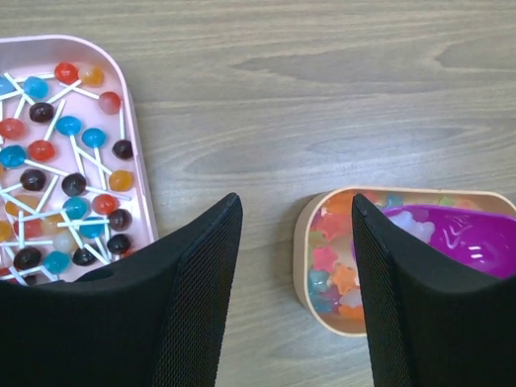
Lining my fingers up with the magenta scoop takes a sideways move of 12.5 cm to the right.
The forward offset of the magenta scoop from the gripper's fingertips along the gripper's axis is 3.4 cm.
